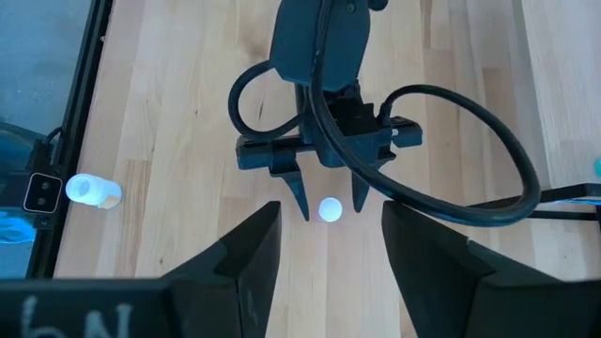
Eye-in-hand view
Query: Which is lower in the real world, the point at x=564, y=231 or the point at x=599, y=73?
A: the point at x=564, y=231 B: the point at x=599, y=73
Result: A
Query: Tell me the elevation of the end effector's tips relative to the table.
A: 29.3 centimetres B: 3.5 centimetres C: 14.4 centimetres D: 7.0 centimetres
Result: A
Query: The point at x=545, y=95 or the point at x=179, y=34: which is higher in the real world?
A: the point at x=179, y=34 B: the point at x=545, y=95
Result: B
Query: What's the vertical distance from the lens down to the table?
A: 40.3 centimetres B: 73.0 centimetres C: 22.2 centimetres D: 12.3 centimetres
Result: A
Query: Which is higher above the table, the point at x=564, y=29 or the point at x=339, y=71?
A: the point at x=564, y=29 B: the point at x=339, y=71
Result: B
